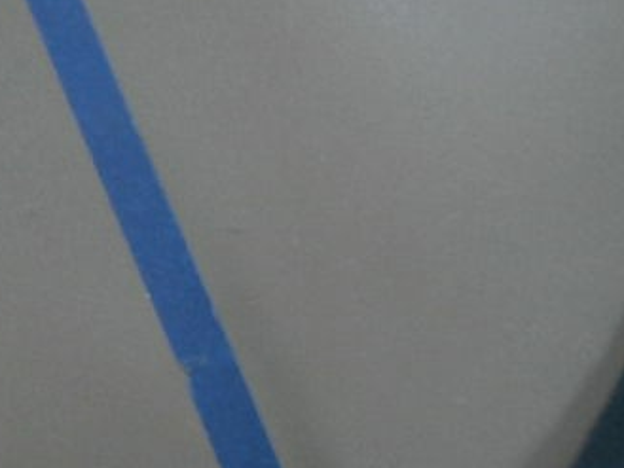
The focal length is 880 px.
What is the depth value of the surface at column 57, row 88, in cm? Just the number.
17.7

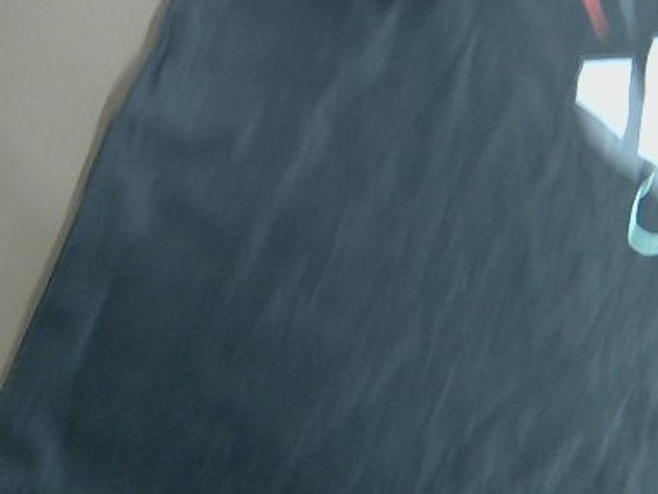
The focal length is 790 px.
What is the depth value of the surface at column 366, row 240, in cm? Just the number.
31.3

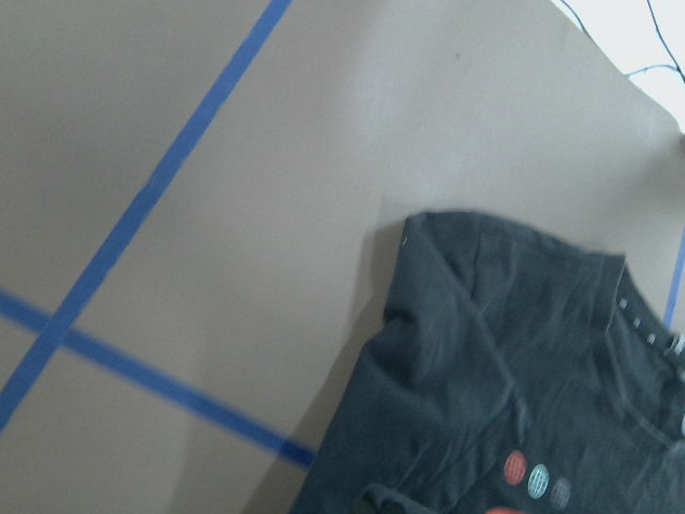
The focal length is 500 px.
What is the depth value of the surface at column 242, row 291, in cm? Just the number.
27.2

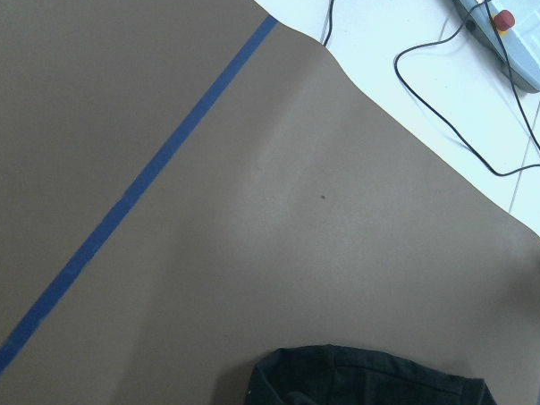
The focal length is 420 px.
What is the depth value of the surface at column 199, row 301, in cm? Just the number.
27.9

